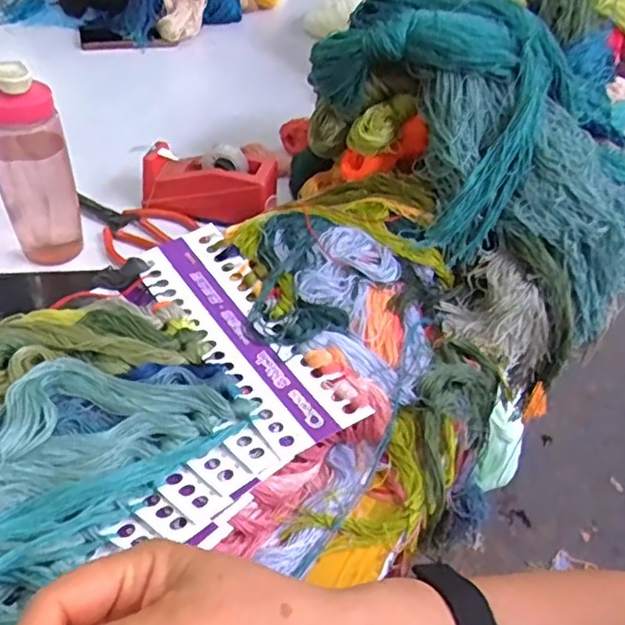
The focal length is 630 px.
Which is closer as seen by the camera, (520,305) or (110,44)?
(520,305)

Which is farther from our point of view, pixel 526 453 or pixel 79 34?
pixel 526 453

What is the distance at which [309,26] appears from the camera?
1229mm

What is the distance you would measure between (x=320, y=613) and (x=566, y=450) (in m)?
1.267

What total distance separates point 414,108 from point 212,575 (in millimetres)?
533

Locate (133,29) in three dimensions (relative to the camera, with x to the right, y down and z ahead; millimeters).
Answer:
(-318, -502, 1117)

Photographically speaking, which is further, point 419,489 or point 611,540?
point 611,540

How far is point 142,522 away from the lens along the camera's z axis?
1.294 feet

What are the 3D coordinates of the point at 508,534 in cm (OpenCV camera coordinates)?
(37.8, 43.0, 121.8)

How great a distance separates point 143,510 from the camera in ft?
1.304

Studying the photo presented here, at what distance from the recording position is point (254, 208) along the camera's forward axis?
0.713 metres

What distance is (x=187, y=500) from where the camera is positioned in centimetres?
40.6

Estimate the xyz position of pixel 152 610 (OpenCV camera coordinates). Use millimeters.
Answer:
(-58, 108, 229)

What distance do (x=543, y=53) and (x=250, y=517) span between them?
520 mm

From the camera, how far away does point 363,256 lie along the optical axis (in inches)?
22.65

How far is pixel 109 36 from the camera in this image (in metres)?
1.125

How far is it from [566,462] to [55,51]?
1.281m

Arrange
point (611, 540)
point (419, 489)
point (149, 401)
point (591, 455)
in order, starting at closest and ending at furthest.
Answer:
point (149, 401)
point (419, 489)
point (611, 540)
point (591, 455)

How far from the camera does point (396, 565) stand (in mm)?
455

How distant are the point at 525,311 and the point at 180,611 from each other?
18.17 inches

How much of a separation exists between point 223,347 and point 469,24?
39.2 cm

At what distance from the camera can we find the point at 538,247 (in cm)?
61.4

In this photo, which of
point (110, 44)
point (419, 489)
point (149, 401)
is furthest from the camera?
point (110, 44)
